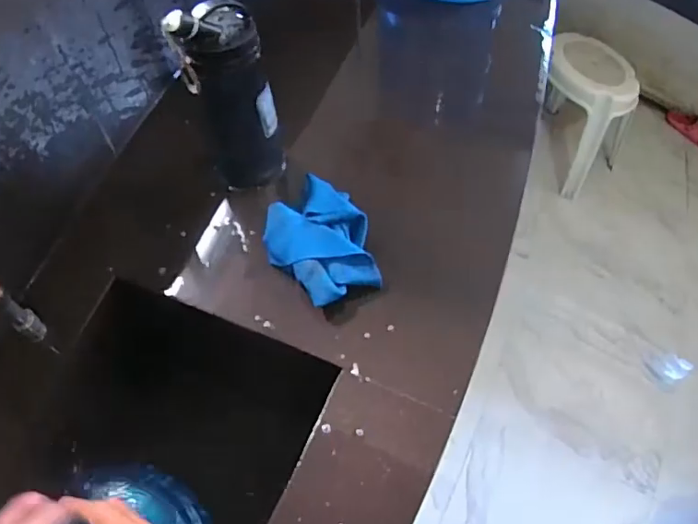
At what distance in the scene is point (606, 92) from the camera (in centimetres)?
155.0

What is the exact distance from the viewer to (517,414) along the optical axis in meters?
1.49

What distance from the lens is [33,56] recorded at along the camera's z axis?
1.938 ft

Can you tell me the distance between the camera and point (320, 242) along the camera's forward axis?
0.68 m

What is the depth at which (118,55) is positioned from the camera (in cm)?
74.3

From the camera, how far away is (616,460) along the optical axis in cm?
144.1

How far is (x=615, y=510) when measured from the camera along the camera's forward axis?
1.37 m
